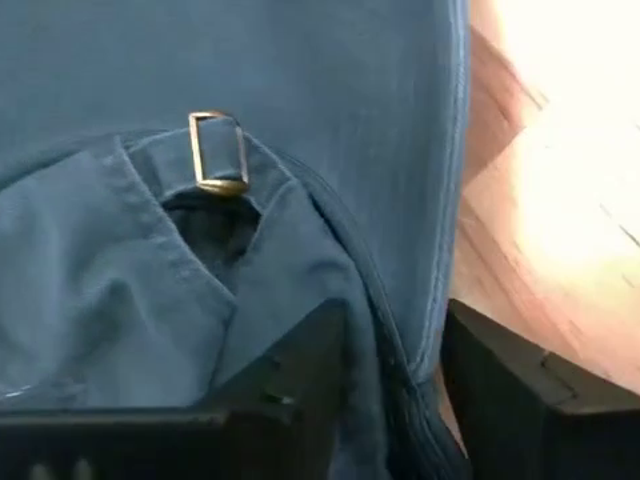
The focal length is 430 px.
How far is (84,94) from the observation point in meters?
0.139

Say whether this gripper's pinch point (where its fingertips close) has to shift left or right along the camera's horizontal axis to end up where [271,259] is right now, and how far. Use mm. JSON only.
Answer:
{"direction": "left", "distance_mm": 31}

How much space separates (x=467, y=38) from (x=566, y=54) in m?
0.023

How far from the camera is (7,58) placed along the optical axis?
145 mm

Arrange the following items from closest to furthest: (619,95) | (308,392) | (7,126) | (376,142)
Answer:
(308,392) < (619,95) < (376,142) < (7,126)

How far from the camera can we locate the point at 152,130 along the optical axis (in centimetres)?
13.0

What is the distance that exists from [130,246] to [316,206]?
0.050 meters

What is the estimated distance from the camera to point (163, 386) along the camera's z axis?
116 mm

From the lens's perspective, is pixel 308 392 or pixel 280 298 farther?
pixel 280 298

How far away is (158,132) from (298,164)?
42mm

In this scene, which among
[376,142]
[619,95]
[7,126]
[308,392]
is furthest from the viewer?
[7,126]

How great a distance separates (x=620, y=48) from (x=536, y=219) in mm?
40

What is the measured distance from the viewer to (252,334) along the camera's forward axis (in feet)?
0.374

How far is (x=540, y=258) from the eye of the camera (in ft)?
0.324

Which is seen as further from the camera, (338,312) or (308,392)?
(338,312)

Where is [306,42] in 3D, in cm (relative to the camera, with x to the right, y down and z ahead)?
(-0.4, -5.6, 12.3)

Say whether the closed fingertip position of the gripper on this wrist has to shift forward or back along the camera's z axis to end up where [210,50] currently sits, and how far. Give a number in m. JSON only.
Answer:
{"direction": "forward", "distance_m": 0.025}

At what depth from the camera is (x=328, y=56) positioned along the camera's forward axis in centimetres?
12.0

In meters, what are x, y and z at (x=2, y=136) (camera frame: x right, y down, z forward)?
(-0.099, -0.032, 0.141)

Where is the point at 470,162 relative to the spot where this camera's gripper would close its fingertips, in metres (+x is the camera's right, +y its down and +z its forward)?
(0.021, -0.039, 0.003)

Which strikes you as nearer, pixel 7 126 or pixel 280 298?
pixel 280 298

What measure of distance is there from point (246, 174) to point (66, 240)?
0.049 metres

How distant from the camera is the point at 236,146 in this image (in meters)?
0.119

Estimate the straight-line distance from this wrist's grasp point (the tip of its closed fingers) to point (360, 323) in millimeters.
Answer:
12

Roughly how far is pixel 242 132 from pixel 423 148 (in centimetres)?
5.0

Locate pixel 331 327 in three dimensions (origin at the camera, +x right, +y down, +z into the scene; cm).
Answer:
(0.2, 1.7, 8.7)

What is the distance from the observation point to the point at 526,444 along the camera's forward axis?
0.062 m
